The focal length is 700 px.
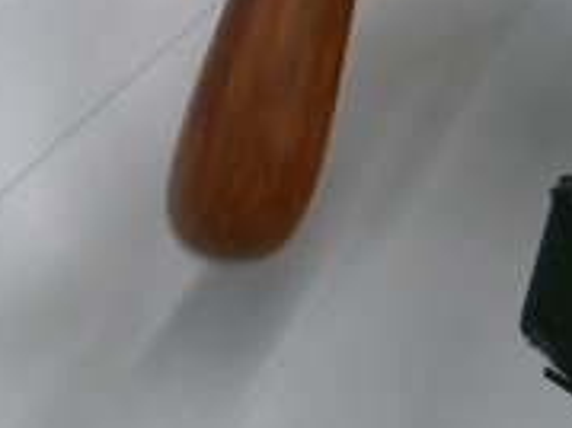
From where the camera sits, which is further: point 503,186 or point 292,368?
point 503,186

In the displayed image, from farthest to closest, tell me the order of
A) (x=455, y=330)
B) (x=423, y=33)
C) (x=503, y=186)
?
(x=423, y=33) > (x=503, y=186) > (x=455, y=330)

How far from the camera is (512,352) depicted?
0.223m

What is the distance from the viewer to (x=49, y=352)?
0.172m

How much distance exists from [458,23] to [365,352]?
0.510 ft

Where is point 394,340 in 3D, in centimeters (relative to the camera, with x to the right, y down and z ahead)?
(3.1, 3.7, 21.2)

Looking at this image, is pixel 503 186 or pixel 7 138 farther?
pixel 503 186

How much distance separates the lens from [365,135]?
251 millimetres

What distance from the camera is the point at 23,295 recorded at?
0.580 ft

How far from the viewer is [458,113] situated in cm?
27.2

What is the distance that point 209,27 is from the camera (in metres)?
0.254

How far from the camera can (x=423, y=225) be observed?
0.238 meters

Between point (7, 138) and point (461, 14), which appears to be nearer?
point (7, 138)

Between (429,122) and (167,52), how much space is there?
0.096 m

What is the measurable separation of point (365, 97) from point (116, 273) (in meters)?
0.118

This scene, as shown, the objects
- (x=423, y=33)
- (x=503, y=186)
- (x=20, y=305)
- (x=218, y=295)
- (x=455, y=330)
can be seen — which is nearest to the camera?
(x=20, y=305)

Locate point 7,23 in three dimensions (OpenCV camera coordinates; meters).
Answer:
(-0.093, -0.064, 0.223)

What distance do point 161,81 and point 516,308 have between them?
0.135m

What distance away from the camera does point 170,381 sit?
0.590 ft

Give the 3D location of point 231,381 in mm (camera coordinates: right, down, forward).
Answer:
(-15, 45, 186)

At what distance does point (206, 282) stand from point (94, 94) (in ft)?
0.242

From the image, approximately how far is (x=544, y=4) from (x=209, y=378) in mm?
232

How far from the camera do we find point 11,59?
217 millimetres
